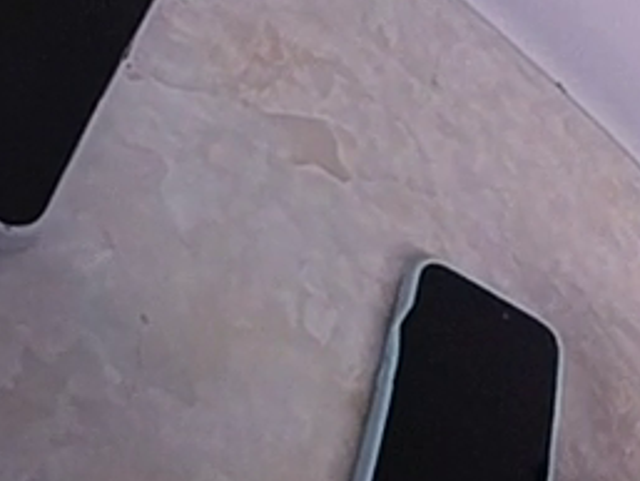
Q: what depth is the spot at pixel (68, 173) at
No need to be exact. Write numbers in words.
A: two hundred seventy millimetres
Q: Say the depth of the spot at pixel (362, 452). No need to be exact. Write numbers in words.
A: two hundred ninety millimetres
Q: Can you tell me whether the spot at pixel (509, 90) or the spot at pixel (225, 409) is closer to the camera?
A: the spot at pixel (225, 409)
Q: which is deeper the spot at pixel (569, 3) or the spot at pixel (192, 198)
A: the spot at pixel (569, 3)
